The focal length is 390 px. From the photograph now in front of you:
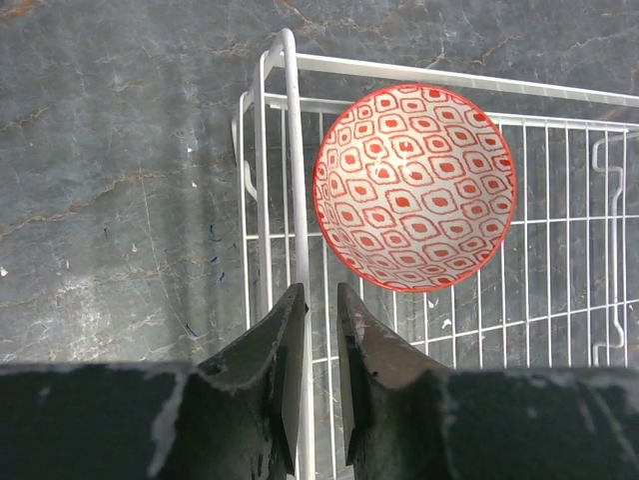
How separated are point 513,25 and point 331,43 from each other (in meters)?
0.203

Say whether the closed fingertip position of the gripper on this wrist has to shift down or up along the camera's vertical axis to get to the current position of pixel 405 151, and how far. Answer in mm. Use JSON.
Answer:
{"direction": "up", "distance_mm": 74}

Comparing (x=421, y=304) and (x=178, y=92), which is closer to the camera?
(x=178, y=92)

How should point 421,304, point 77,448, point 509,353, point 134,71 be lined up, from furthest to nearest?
point 509,353 > point 421,304 > point 134,71 > point 77,448

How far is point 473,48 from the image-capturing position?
0.363 metres

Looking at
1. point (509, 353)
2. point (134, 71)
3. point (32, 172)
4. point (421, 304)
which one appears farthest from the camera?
point (509, 353)

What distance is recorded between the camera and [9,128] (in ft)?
0.760

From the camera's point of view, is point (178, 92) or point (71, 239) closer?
point (71, 239)

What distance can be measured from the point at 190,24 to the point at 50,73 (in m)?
0.094

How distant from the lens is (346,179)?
25.1cm

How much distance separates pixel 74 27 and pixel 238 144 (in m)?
0.122

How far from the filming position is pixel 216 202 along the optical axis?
0.909ft

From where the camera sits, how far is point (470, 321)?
36.4 cm

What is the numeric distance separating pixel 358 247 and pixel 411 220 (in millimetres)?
38

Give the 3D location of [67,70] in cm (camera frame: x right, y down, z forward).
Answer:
(-16.3, -10.6, 24.2)

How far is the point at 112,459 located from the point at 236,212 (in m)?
0.261

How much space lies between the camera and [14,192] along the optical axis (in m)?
0.233

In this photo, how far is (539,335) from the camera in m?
0.398

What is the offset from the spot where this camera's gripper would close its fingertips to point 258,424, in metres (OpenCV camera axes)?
(-0.007, 0.006, -0.097)

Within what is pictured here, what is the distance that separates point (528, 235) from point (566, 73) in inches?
7.14

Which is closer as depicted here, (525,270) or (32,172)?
(32,172)

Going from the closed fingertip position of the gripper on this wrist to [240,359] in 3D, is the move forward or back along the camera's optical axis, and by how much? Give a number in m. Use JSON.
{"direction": "back", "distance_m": 0.071}

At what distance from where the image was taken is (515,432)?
30mm

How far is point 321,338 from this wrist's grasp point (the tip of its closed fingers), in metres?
0.170

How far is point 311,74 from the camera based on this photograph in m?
0.303

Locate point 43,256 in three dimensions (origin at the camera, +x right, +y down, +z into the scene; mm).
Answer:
(-175, 11, 239)

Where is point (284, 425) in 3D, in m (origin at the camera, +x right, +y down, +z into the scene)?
(-0.007, 0.033, 0.070)
